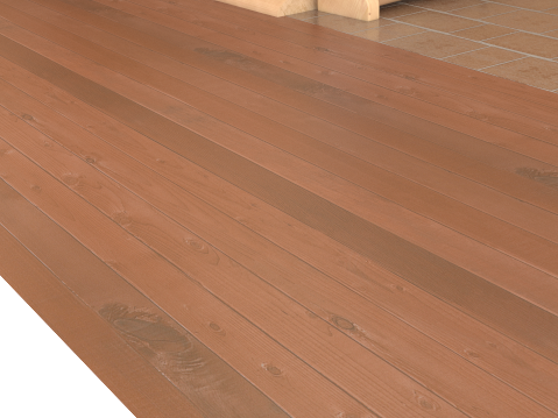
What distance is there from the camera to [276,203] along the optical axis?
4.19m

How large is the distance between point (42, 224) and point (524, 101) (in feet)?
8.32

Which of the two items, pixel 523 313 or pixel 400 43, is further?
pixel 400 43

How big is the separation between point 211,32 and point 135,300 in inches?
144

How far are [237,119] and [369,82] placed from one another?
0.89 meters

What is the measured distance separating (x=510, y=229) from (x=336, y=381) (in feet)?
3.94

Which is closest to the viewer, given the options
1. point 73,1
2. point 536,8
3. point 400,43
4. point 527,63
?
point 527,63

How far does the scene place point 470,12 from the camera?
7.02 m

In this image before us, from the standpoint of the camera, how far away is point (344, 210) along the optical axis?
411cm

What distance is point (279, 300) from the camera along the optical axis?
11.4 ft

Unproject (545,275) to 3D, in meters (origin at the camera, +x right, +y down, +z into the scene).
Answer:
(0.89, 0.22, 3.58)

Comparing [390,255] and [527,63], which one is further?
[527,63]

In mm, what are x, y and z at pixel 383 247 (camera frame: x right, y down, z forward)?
(377, 138, 3803)

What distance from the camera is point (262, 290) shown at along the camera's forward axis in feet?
11.6

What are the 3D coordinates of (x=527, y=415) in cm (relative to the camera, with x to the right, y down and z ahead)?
(66, 55, 286)

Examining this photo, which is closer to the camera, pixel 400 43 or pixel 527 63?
pixel 527 63

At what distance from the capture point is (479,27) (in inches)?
261

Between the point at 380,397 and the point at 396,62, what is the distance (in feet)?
11.0

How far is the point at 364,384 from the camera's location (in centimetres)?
300

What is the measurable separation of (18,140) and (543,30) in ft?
11.0

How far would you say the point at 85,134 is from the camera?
5042 mm

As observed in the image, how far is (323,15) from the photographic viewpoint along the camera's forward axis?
711 centimetres

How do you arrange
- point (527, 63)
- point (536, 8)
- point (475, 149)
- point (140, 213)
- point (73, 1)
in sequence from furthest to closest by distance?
point (73, 1)
point (536, 8)
point (527, 63)
point (475, 149)
point (140, 213)
